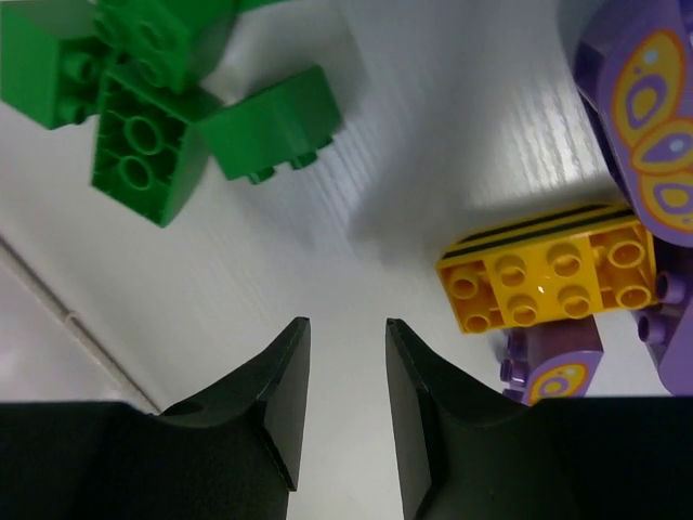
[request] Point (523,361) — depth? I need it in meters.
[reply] 0.154 m
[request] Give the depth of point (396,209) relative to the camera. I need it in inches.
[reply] 6.1 in
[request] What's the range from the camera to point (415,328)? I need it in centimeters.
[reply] 18.4 cm
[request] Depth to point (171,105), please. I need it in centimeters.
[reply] 13.2 cm
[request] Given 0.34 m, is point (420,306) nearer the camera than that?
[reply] Yes
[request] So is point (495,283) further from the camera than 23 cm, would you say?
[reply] No
